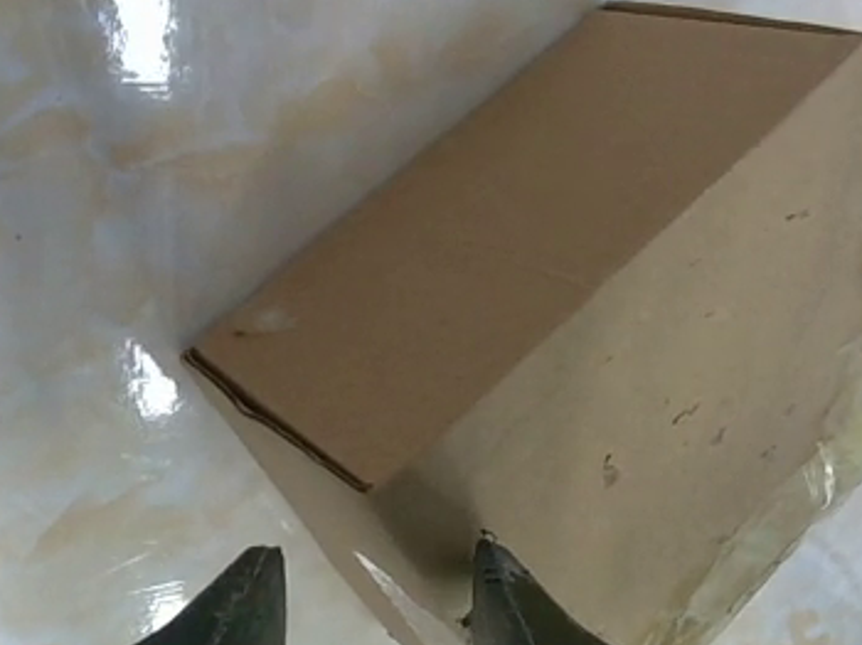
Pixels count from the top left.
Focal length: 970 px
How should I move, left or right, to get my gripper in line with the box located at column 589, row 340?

It's right for the box located at column 589, row 340.

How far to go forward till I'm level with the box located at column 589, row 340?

0.9 inches along the approach axis.

